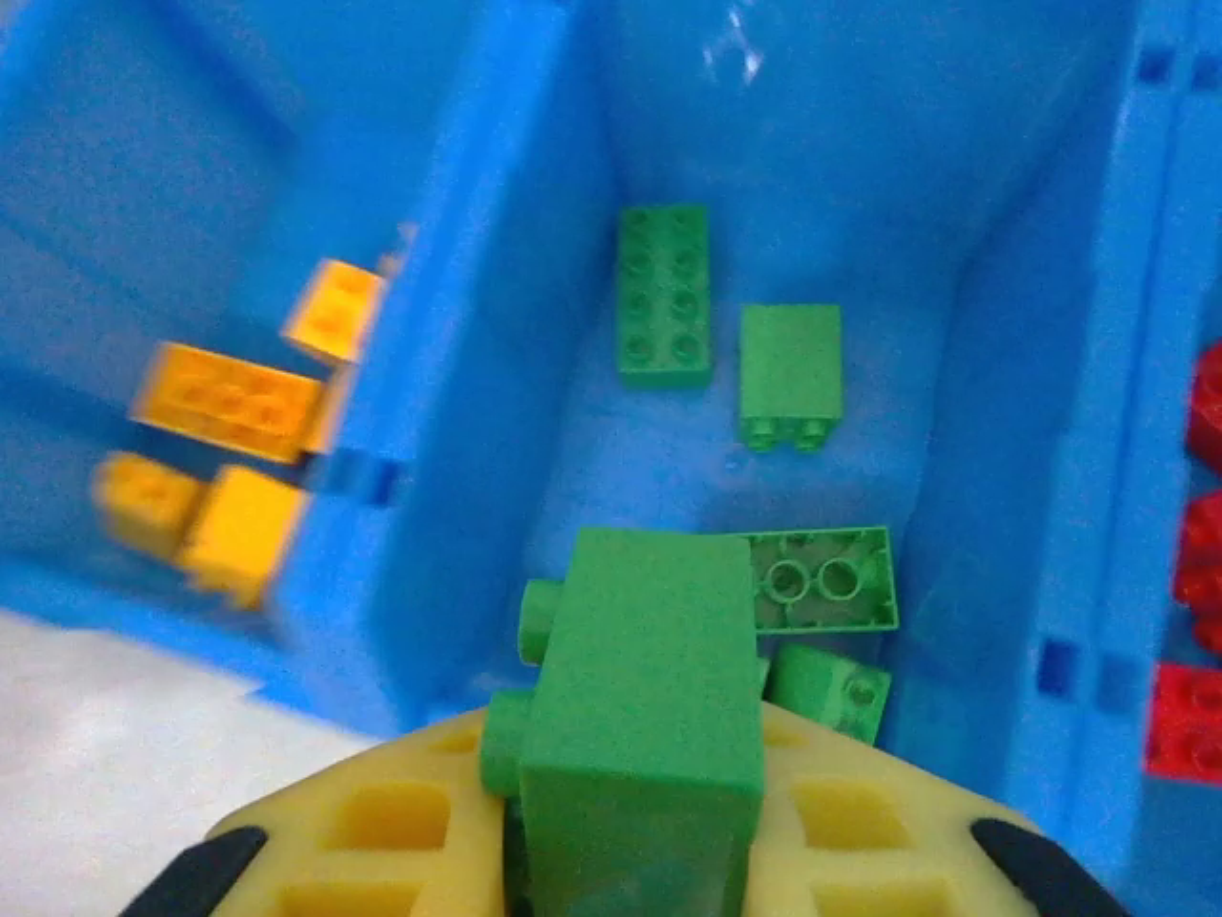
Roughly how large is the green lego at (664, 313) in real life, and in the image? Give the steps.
Physical span ~ 6.6 cm
Endpoints: (664, 207), (664, 386)
Apparent span = 386 - 207 = 179 px
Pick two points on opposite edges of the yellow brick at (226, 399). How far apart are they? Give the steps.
Physical span ~ 3.1 cm
Endpoints: (215, 443), (237, 360)
Apparent span = sqrt((237 - 215)**2 + (443 - 360)**2) = 86 px
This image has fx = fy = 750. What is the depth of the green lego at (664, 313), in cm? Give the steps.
Depth = focal length * physical span / apparent span = 750 * 6.6 / 179 = 27.7 cm
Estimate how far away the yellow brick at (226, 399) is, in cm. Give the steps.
Depth = focal length * physical span / apparent span = 750 * 3.1 / 86 = 27.0 cm
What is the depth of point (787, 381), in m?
0.237
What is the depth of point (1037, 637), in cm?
14.2
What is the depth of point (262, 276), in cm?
30.6
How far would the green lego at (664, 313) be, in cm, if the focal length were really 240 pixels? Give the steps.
Depth = focal length * physical span / apparent span = 240 * 6.6 / 179 = 8.8 cm
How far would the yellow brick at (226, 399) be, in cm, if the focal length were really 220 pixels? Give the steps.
Depth = focal length * physical span / apparent span = 220 * 3.1 / 86 = 7.9 cm
